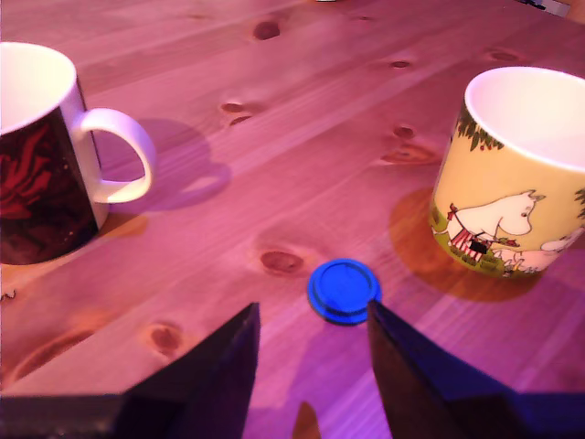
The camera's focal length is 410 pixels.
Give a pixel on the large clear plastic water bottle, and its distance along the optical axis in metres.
Not in frame.
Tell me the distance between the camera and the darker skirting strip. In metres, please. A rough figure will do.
No darker skirting strip visible.
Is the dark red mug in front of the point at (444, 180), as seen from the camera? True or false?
True.
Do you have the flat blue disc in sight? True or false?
True.
